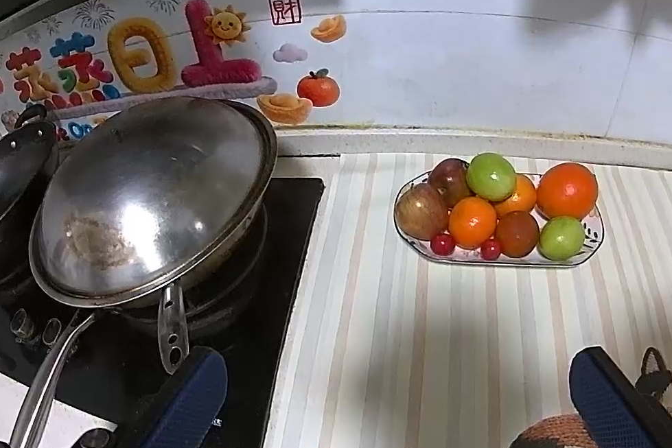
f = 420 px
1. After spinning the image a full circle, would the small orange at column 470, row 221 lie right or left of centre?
Right.
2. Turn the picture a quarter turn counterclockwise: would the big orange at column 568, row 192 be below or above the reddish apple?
Above.
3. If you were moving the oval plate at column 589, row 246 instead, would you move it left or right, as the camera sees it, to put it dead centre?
Left.
